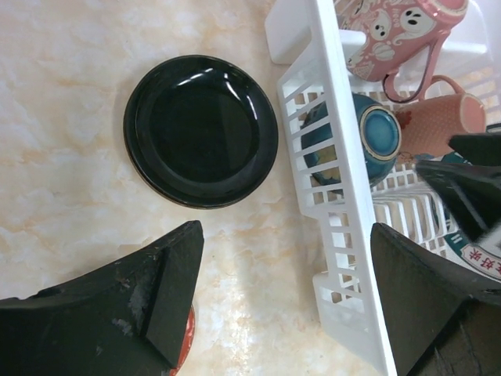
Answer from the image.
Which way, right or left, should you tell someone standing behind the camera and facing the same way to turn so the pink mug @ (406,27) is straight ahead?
right
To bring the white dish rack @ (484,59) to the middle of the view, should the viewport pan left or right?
right
